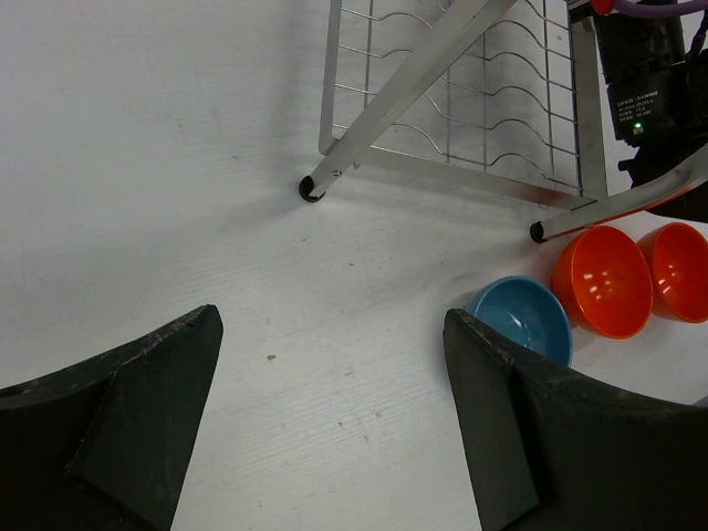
Operator: Sideways, where's the blue bowl at (520, 321) compared to the fingertips?
Robot: 0.178 meters to the right
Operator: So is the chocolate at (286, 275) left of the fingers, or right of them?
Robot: I don't see any chocolate in this image.
Operator: Give a pixel on any orange bowls, and its distance along the optical axis in metres.
Robot: (603, 282), 0.455 meters
